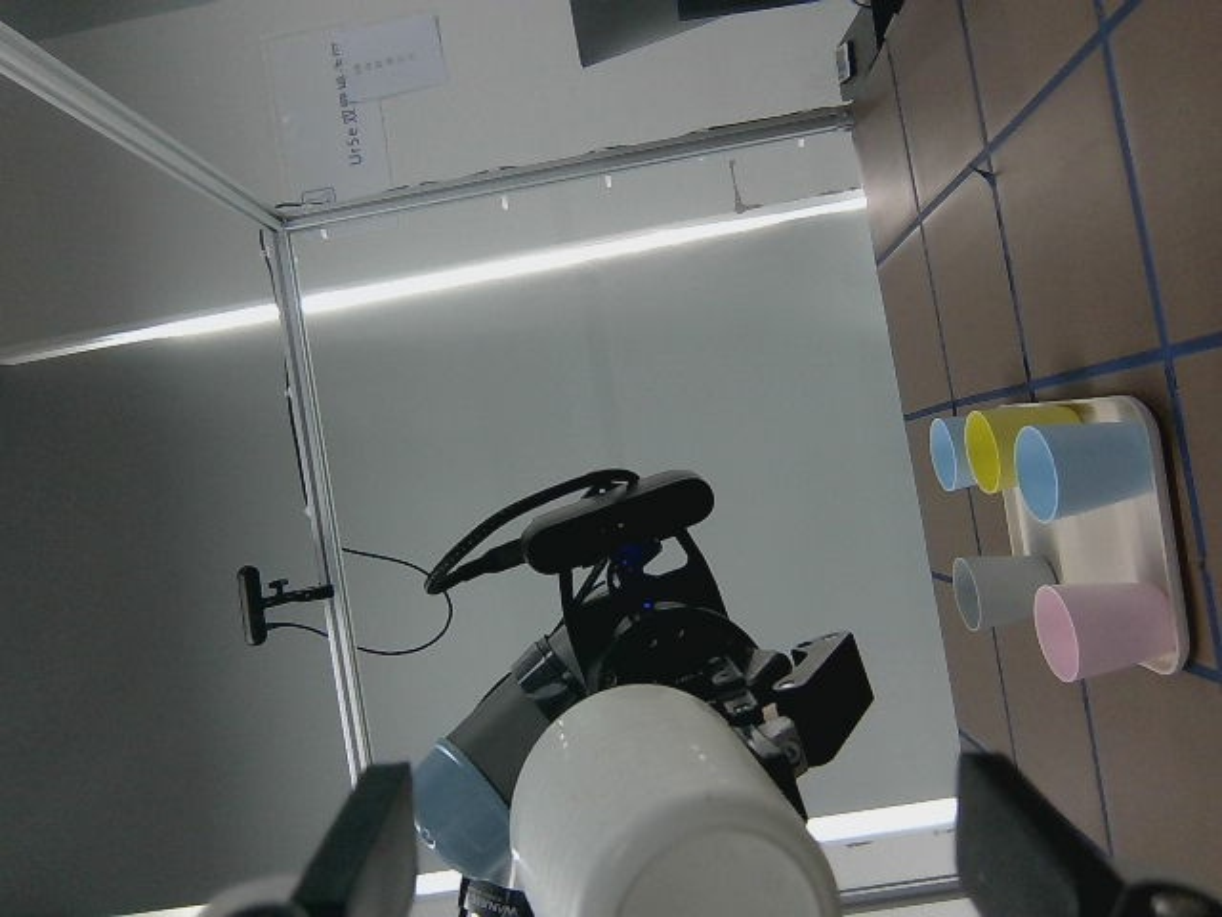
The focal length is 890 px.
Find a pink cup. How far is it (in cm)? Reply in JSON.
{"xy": [1096, 629], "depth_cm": 67.0}
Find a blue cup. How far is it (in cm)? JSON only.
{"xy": [1075, 469], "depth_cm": 65.7}
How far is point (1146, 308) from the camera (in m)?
0.654
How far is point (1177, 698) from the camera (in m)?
0.699
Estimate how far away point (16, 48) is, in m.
0.809
